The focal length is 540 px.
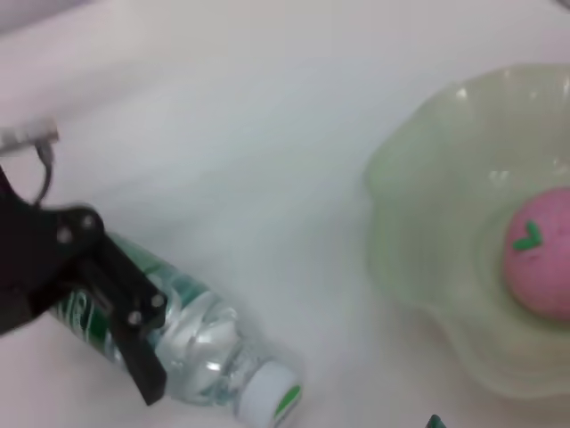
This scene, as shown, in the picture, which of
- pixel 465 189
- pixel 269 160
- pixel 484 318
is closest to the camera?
pixel 484 318

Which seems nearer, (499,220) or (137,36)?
(499,220)

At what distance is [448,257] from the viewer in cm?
32.5

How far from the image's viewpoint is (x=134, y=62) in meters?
0.525

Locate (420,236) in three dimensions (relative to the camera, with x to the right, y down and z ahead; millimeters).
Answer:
(76, 13, 316)

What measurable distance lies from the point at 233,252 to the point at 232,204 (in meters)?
0.043

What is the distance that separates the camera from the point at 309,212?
0.371 m

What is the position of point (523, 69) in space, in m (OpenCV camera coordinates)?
(0.142, -0.089, 0.332)

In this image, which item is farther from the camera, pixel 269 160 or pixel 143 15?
pixel 143 15

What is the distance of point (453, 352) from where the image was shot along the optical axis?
0.957ft

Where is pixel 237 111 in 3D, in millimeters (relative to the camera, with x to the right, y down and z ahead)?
(-45, -87, 453)

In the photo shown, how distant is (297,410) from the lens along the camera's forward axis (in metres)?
0.287

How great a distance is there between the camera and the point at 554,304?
0.267m

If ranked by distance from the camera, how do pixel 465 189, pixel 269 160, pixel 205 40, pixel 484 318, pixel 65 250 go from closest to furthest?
1. pixel 65 250
2. pixel 484 318
3. pixel 465 189
4. pixel 269 160
5. pixel 205 40

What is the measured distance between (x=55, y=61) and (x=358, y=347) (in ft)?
1.429

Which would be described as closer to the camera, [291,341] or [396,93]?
[291,341]

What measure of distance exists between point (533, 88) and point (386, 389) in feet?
0.661

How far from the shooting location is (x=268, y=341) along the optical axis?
12.40 inches

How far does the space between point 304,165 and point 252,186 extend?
0.042 meters

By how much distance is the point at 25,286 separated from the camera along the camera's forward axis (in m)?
0.182

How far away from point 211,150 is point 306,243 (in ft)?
0.414

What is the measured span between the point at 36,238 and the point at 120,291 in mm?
35

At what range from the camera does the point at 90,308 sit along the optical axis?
28.4cm
